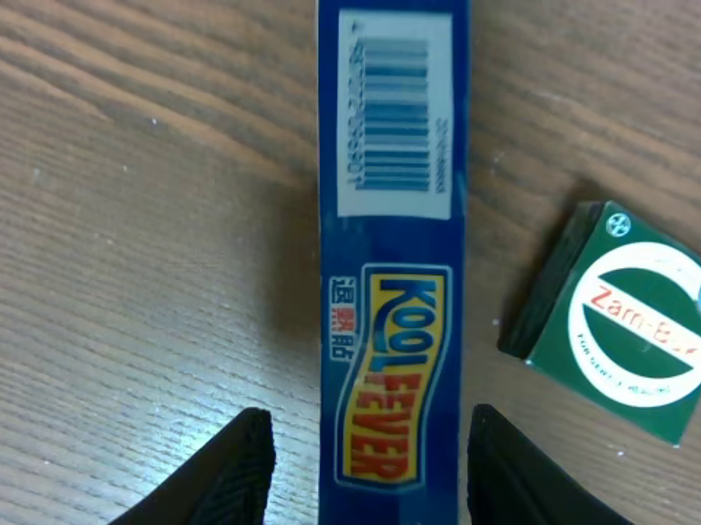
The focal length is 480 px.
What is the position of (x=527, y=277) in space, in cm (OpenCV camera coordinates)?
(6.8, 0.6, 18.0)

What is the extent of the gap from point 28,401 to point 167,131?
0.105 m

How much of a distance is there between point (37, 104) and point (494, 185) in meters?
0.168

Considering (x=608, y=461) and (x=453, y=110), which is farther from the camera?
(x=608, y=461)

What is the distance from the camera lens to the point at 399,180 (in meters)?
0.072

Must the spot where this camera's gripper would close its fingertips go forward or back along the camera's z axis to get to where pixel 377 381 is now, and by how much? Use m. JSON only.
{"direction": "back", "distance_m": 0.025}

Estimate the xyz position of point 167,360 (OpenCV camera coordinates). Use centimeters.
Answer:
(-6.5, 3.5, 16.8)

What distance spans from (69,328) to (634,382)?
0.636 feet

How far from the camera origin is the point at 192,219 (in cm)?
17.0

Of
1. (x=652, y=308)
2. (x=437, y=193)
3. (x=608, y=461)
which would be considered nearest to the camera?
(x=437, y=193)

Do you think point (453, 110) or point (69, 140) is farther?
point (69, 140)

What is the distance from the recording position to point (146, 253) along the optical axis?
16.9 centimetres

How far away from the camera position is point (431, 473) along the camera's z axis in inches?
2.77

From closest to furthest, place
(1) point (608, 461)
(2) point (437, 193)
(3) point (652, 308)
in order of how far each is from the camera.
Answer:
1. (2) point (437, 193)
2. (3) point (652, 308)
3. (1) point (608, 461)

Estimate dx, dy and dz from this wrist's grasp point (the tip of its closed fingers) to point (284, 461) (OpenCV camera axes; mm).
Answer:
(-25, 38, 75)

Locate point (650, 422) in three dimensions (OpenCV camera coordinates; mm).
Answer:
(101, 54, 156)

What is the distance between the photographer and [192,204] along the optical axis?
171 mm

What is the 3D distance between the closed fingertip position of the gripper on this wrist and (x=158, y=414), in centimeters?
10.1

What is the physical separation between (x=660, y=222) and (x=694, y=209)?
1.6 centimetres

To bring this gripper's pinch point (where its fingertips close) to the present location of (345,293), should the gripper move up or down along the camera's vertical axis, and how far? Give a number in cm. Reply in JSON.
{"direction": "up", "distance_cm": 2.9}

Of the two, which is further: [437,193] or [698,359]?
[698,359]

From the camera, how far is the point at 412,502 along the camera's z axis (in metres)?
0.069

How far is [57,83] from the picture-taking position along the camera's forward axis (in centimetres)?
16.8

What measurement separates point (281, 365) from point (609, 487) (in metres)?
0.135

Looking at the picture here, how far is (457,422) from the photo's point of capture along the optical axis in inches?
2.87

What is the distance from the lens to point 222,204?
172 mm

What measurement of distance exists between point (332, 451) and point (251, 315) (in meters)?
0.105
